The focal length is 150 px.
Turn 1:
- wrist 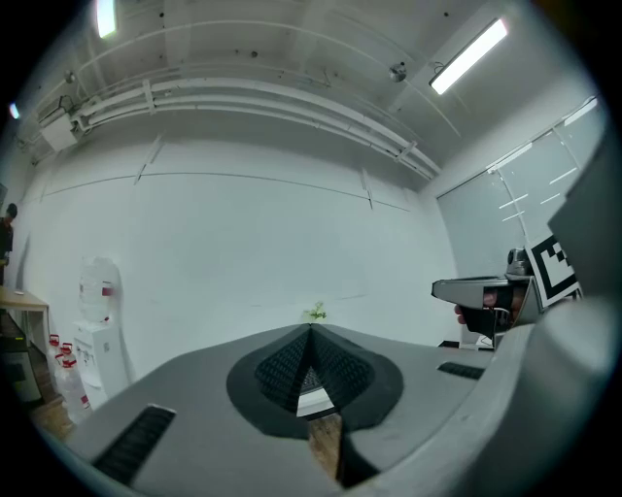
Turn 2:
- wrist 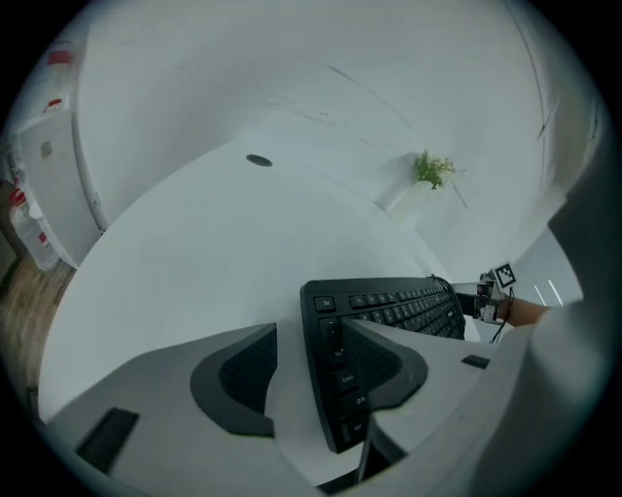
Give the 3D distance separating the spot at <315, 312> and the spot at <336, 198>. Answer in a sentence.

The straight-line distance between the spot at <315, 312> and the spot at <336, 198> is 0.34 m.

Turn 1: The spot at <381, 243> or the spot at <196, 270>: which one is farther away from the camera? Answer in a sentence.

Ranking the spot at <381, 243> and the spot at <196, 270> by depth, the farther comes out as the spot at <381, 243>.

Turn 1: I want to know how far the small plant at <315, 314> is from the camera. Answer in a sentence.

The small plant at <315, 314> has a depth from the camera of 1.18 m.

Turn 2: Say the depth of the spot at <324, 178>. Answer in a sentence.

From where the picture was taken, the spot at <324, 178> is about 0.46 m away.

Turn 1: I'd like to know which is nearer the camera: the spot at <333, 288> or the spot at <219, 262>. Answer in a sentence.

Between the spot at <219, 262> and the spot at <333, 288>, the nearer to the camera turns out to be the spot at <219, 262>.

